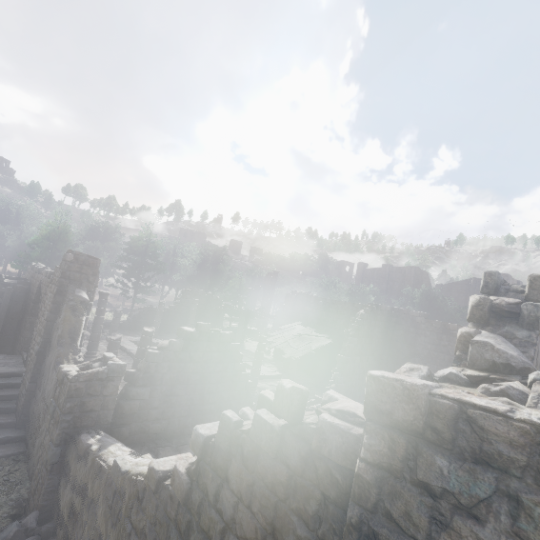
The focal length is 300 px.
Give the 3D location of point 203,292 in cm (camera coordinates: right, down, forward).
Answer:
(-736, 265, 3429)

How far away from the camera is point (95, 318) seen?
18503 mm

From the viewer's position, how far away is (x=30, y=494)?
909cm

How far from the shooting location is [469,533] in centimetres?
197

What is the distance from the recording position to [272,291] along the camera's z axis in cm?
5181

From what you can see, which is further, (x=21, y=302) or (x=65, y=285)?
(x=21, y=302)

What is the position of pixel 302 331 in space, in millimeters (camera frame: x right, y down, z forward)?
(2578, 4916, 23705)

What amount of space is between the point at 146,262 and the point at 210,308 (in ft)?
36.9

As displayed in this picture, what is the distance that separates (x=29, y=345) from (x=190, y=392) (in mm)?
11694

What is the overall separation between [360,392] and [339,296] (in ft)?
67.8

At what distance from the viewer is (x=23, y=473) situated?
420 inches

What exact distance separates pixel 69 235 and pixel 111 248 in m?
30.5

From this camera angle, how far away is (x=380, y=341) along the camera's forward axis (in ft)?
71.7

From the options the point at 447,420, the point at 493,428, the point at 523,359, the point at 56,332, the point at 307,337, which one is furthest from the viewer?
the point at 307,337

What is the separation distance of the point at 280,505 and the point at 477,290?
169 feet

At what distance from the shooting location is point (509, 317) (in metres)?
3.70

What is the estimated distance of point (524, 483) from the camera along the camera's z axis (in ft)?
6.00

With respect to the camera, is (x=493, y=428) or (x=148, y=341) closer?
(x=493, y=428)

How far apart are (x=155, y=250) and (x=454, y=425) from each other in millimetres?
39618

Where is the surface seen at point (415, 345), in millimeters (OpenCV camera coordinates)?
(10346, 5384, 21055)

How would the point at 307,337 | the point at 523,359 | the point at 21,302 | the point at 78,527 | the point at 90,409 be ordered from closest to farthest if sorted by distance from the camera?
the point at 523,359 < the point at 78,527 < the point at 90,409 < the point at 21,302 < the point at 307,337

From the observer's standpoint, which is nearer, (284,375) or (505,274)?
(284,375)

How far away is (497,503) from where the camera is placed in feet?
6.23
